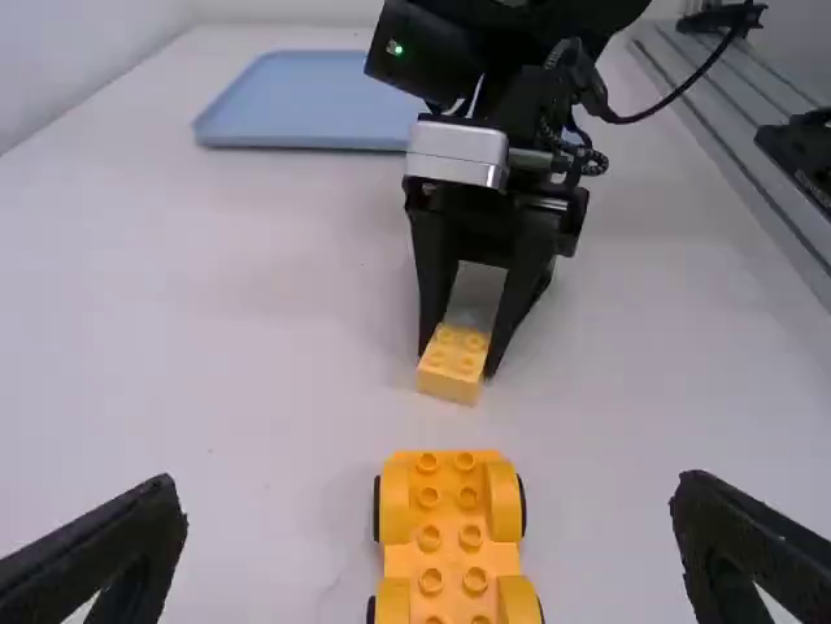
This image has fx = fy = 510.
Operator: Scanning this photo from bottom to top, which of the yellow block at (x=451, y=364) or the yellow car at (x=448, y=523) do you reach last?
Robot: the yellow block
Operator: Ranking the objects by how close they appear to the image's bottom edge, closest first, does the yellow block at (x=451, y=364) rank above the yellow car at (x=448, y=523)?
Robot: no
